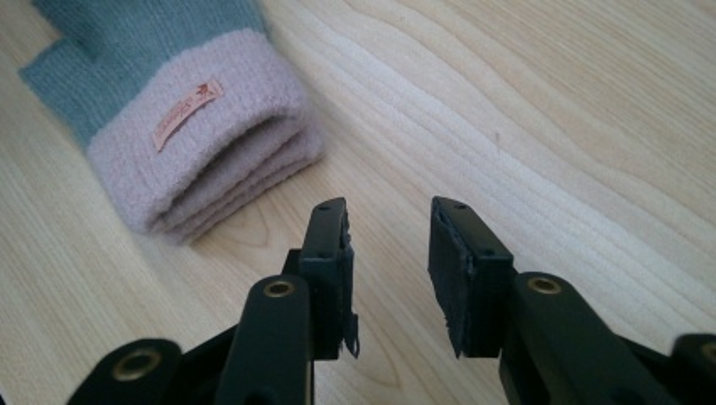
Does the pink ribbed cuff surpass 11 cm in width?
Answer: no
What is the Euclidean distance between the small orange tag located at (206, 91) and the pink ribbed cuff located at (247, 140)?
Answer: 2.2 cm
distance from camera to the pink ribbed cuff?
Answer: 13.4 cm
